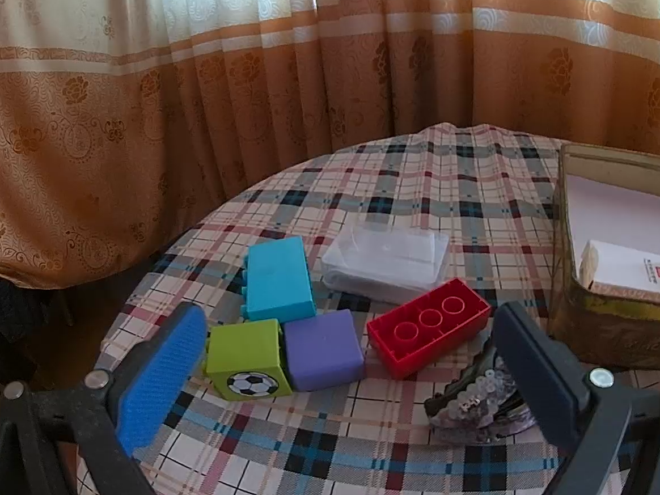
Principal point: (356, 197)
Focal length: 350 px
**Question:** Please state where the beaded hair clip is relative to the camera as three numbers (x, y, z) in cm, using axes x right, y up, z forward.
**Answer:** (5.3, -8.1, 11.9)

